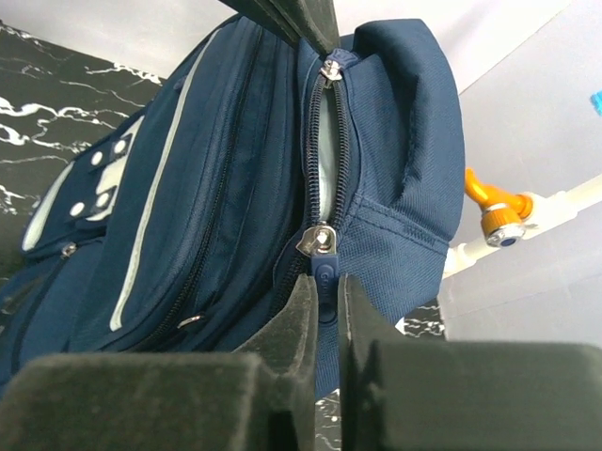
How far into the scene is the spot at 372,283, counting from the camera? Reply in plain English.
15.1 centimeters from the camera.
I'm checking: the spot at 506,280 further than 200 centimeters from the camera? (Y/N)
N
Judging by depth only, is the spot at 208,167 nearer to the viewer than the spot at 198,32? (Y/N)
Y
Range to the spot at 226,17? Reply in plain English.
59.3 centimeters or so.
